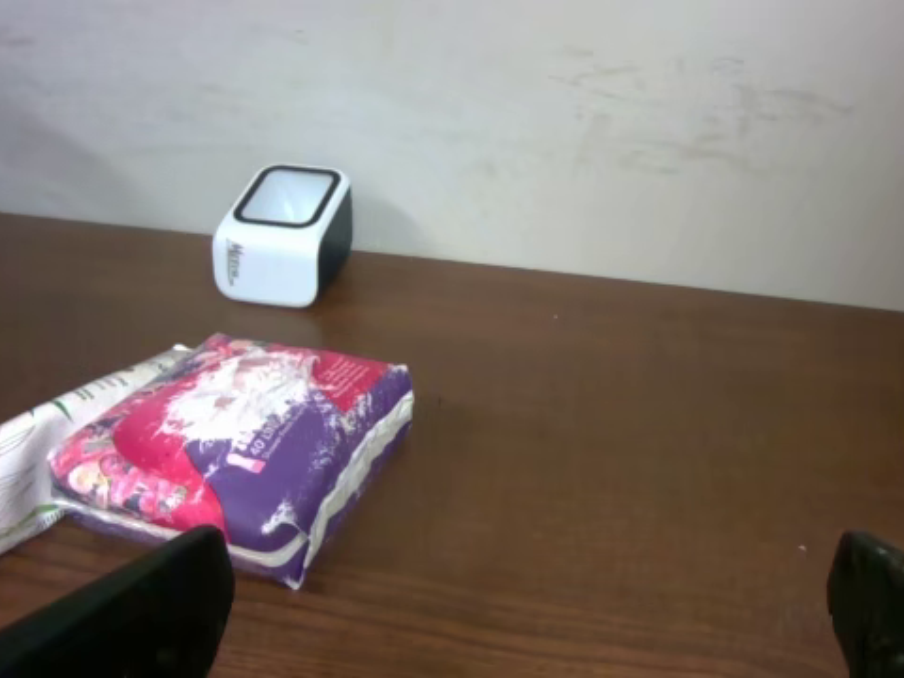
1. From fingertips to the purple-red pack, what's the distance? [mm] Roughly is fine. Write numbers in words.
Two hundred twenty millimetres.
